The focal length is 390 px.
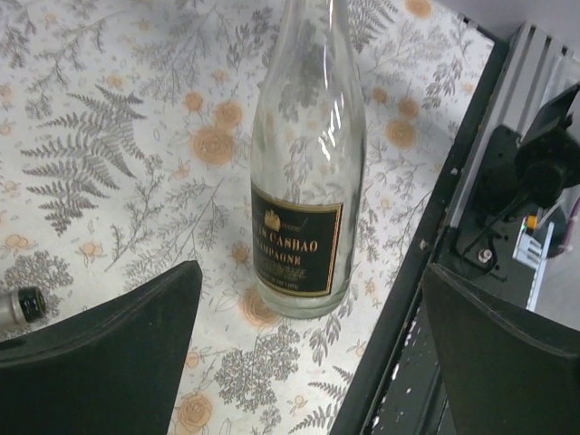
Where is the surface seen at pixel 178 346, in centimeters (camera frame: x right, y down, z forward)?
(-3.5, 4.1, 12.6)

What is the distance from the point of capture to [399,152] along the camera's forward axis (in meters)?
0.46

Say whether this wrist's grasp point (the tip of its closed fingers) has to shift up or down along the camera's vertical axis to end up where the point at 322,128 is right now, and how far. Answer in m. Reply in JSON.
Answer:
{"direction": "up", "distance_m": 0.074}

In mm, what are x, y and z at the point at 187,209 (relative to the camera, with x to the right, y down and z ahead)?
(-99, -7, 388)

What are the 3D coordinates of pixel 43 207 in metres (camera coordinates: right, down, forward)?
(-0.221, -0.008, 0.365)

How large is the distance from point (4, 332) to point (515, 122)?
1.978 feet

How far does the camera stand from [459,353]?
4.27 inches

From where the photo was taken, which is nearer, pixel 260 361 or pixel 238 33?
pixel 260 361

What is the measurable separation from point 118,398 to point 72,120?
0.38 m

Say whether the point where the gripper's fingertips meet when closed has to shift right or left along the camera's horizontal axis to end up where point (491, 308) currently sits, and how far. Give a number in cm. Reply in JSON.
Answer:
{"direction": "right", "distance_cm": 4.2}

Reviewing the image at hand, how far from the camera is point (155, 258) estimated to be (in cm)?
36.9

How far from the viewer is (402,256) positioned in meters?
0.41

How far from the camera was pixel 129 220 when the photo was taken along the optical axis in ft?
1.23

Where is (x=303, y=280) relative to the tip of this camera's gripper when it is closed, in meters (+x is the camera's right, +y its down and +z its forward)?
(0.001, 0.026, 0.138)

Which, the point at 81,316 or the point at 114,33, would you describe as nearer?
the point at 81,316

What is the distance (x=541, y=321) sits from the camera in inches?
3.40

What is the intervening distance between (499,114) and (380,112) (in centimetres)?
17.4

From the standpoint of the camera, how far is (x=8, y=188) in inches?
14.37

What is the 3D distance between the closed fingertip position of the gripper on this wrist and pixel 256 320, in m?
0.23

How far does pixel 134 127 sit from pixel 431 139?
33.9cm

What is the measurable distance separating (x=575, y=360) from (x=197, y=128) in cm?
40.3

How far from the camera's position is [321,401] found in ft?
1.16

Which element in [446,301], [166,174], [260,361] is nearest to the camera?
[446,301]

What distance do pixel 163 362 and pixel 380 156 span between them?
381mm

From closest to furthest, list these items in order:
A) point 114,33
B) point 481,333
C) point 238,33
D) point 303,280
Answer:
point 481,333 < point 303,280 < point 114,33 < point 238,33

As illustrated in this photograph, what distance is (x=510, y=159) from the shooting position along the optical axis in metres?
0.46
